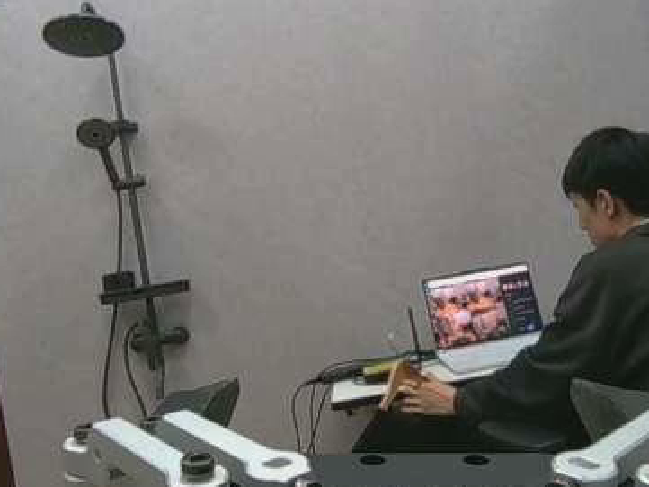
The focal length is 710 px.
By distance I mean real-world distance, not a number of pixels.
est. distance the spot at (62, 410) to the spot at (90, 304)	1.2 feet
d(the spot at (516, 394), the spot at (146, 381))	4.6 feet
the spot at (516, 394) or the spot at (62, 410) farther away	The spot at (62, 410)
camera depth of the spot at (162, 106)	7.8 feet
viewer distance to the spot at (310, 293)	7.7 feet
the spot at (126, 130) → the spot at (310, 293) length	2.6 feet
